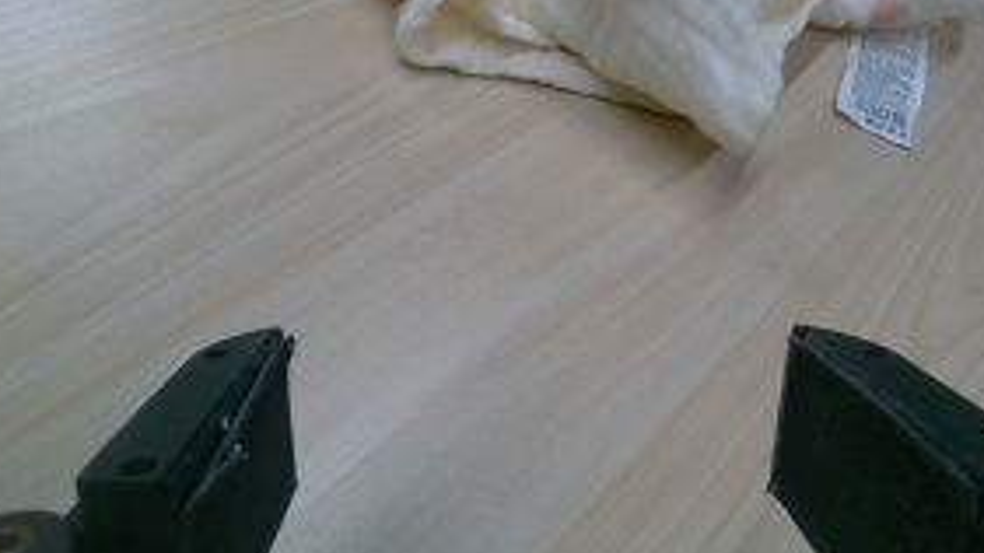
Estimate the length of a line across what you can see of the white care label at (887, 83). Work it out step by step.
Real size ≈ 2.9 cm
Opposite edges: (847, 73), (921, 92)
Apparent size = √((921 - 847)² + (92 - 73)²) = 76 px
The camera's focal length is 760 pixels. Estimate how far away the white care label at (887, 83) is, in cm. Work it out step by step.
Distance from the camera = focal length × real size / apparent size = 760 × 2.9 / 76 = 29.0 cm
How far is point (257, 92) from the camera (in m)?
0.204
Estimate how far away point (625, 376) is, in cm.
17.7
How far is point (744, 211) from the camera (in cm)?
21.7
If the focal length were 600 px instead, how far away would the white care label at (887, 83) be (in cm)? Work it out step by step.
Distance from the camera = focal length × real size / apparent size = 600 × 2.9 / 76 = 22.9 cm
